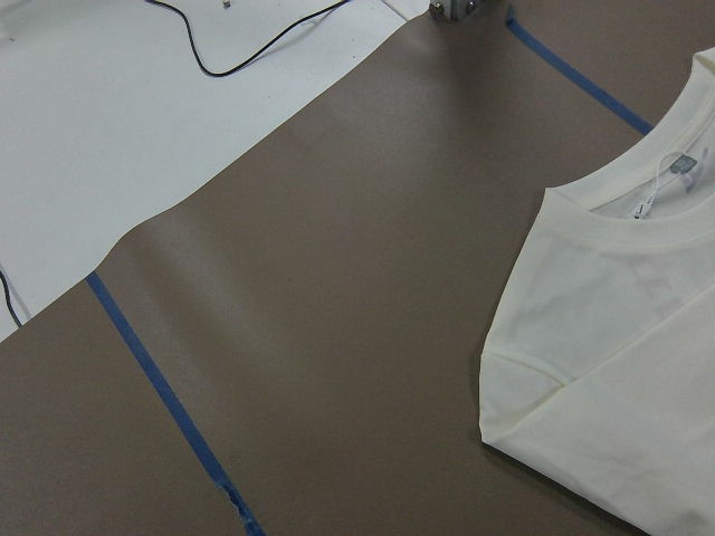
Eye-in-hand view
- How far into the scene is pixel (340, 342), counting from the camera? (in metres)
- 0.371 metres
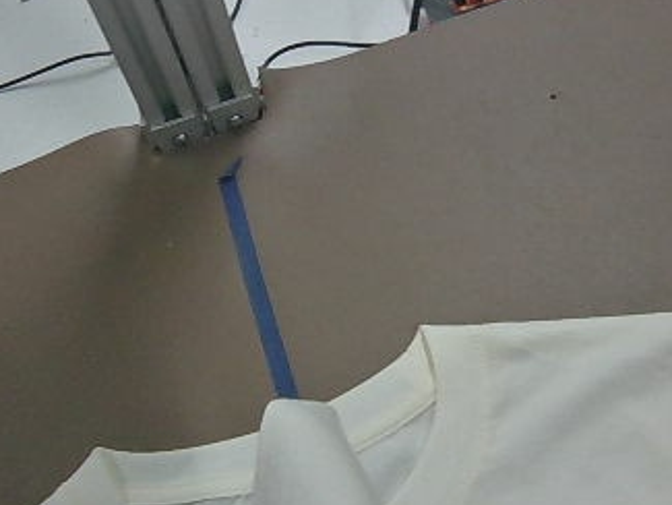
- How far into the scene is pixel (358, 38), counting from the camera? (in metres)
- 0.712 metres
